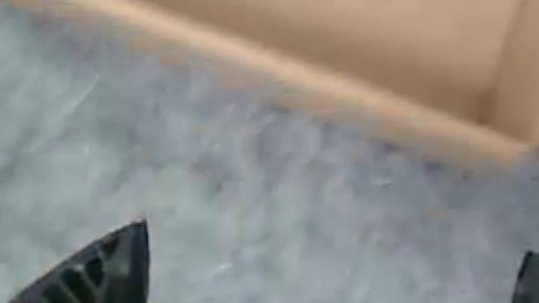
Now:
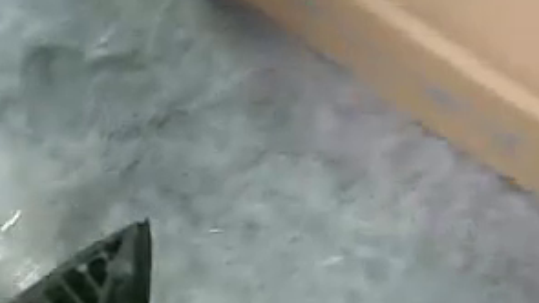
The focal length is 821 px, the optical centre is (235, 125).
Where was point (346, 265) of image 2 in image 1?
[236, 269]
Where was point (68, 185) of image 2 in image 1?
out of view
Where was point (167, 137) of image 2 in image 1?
[20, 186]
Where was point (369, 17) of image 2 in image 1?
[176, 27]
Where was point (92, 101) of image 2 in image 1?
out of view
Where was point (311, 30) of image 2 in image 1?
[136, 37]
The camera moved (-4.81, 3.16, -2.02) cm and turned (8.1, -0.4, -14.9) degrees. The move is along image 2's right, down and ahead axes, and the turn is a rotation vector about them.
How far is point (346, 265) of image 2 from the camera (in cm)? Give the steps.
Same point in image 1: (236, 269)
Lens distortion: small
With the camera's turn undone = (236, 269) rotated by (-8.1, 0.4, 14.9) degrees = (188, 387)
Shift in x = 188 - 346 = -158 px
Pixels from centre = 188 - 235 = -47 px
Depth = (focal length · move right - pixels from centre · move ahead) / shift = (821 · (-4.81) - (-47) · (-2.02)) / (-158) = (-3949.01 - 94.94) / (-158) = -4043.95 / (-158) = 25.6 cm
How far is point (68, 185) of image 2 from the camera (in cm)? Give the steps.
Same point in image 1: out of view, so can't triangulate
Depth by eye ≈ 25.9 cm
